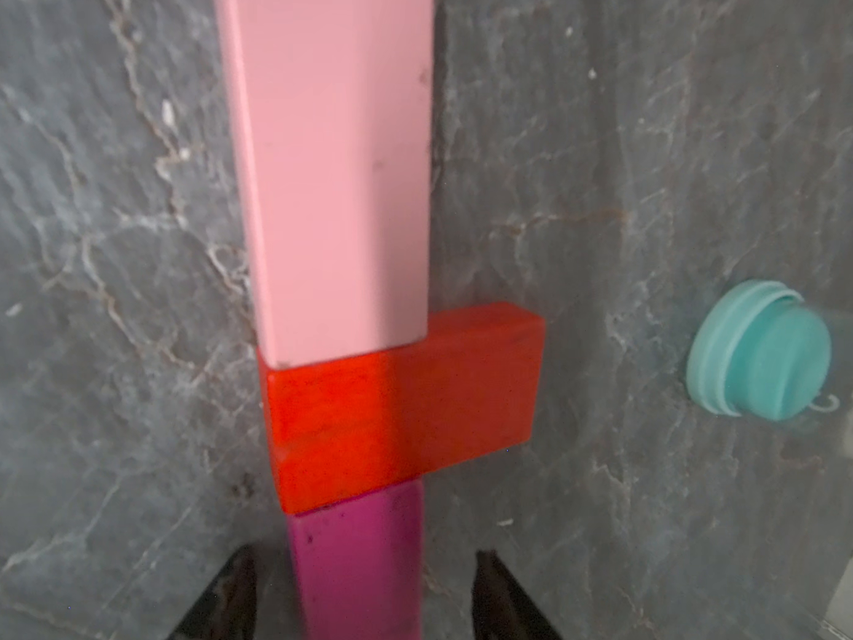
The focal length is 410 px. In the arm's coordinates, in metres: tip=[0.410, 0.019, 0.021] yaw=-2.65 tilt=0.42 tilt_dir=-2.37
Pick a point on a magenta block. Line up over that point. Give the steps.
Magenta block: at (357, 591)
Going straight down, the gripper lands at: (372, 571)
Gap right in the picture ~ -0.005 m
Gap up in the picture ~ 0.001 m
Picture right, in the arm's axes = (cos(yaw), sin(yaw)) = (cos(-2.65), sin(-2.65)) = (-0.882, -0.472)
Picture up, in the arm's axes = (-sin(yaw), cos(yaw)) = (0.472, -0.882)
Move = gap right * picture right + gap up * picture up = -0.005 * (-0.882, -0.472) + 0.001 * (0.472, -0.882) = (0.005, 0.001) m
New position = tip + move = (0.410, 0.019) + (0.005, 0.001) = (0.415, 0.020) m
Distance to move = sqrt(0.005**2 + 0.001**2) = 0.005 m
Lined up before moving (within 0.02 m)? 0.005 < 0.02, so yes
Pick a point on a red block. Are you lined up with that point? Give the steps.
Red block: at (401, 406)
Going straight down, the gripper lands at: (372, 571)
Gap right in the picture ~ 0.004 m
Gap up in the picture ~ 0.041 m
Picture right, in the arm's axes = (cos(yaw), sin(yaw)) = (cos(-2.65), sin(-2.65)) = (-0.882, -0.472)
Picture up, in the arm's axes = (-sin(yaw), cos(yaw)) = (0.472, -0.882)
Move = gap right * picture right + gap up * picture up = 0.004 * (-0.882, -0.472) + 0.041 * (0.472, -0.882) = (0.016, -0.038) m
New position = tip + move = (0.410, 0.019) + (0.016, -0.038) = (0.426, -0.019) m
Distance to move = sqrt(0.016**2 + (-0.038)**2) = 0.041 m
Lined up (within 0.02 m)? 0.041 >= 0.02, so no
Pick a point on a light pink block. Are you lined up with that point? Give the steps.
Light pink block: at (337, 156)
Going straight down, the gripper lands at: (372, 571)
Gap right in the picture ~ -0.008 m
Gap up in the picture ~ 0.083 m
Picture right, in the arm's axes = (cos(yaw), sin(yaw)) = (cos(-2.65), sin(-2.65)) = (-0.882, -0.472)
Picture up, in the arm's axes = (-sin(yaw), cos(yaw)) = (0.472, -0.882)
Move = gap right * picture right + gap up * picture up = -0.008 * (-0.882, -0.472) + 0.083 * (0.472, -0.882) = (0.046, -0.069) m
New position = tip + move = (0.410, 0.019) + (0.046, -0.069) = (0.456, -0.050) m
Distance to move = sqrt(0.046**2 + (-0.069)**2) = 0.083 m
Lined up (within 0.02 m)? 0.083 >= 0.02, so no
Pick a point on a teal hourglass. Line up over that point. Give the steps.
Teal hourglass: at (759, 348)
Going straight down, the gripper lands at: (372, 571)
Gap right in the picture ~ 0.121 m
Gap up in the picture ~ 0.036 m
Picture right, in the arm's axes = (cos(yaw), sin(yaw)) = (cos(-2.65), sin(-2.65)) = (-0.882, -0.472)
Picture up, in the arm's axes = (-sin(yaw), cos(yaw)) = (0.472, -0.882)
Move = gap right * picture right + gap up * picture up = 0.121 * (-0.882, -0.472) + 0.036 * (0.472, -0.882) = (-0.090, -0.089) m
New position = tip + move = (0.410, 0.019) + (-0.090, -0.089) = (0.320, -0.070) m
Distance to move = sqrt((-0.090)**2 + (-0.089)**2) = 0.127 m
Lined up before moving (within 0.02 m)? 0.127 >= 0.02, so no
